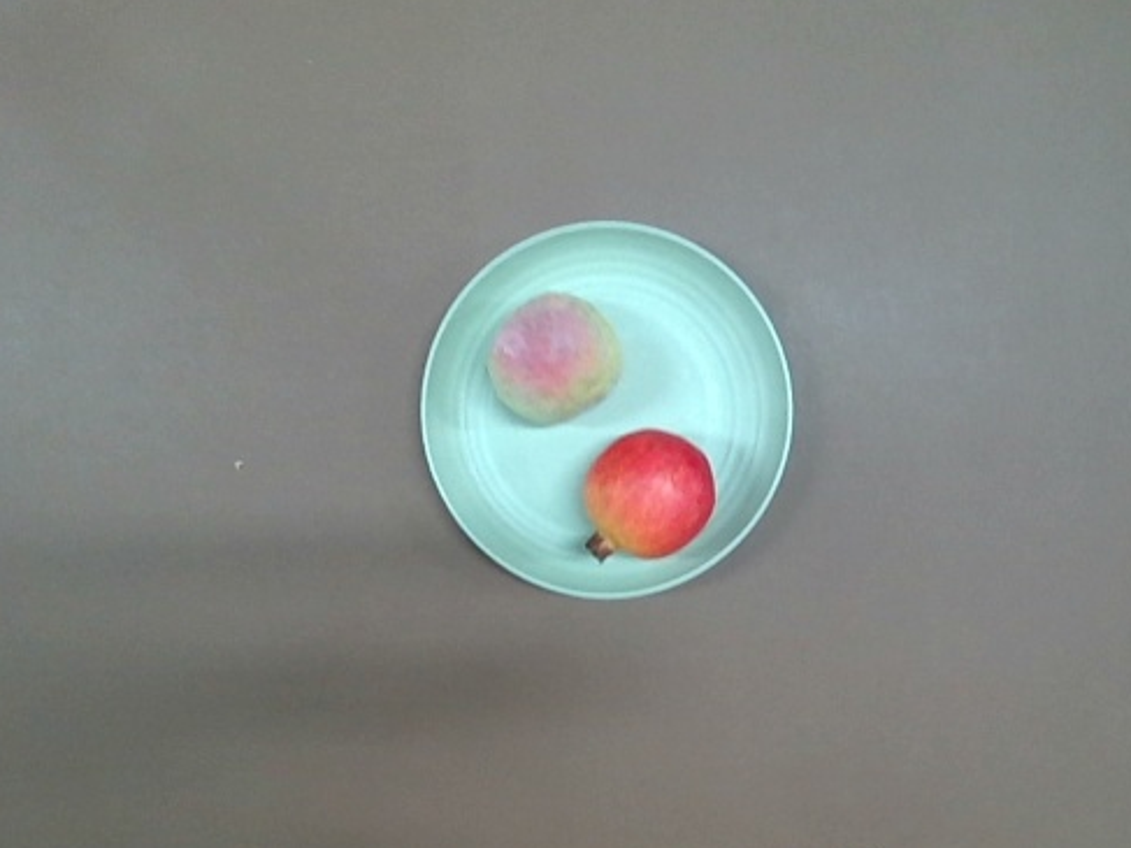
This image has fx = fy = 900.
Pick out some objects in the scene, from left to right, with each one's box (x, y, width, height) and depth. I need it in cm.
1. light green plate: [420, 223, 372, 376]; 56.0 cm
2. pink peach: [488, 293, 134, 132]; 49.8 cm
3. red pomegranate: [583, 430, 132, 132]; 50.4 cm

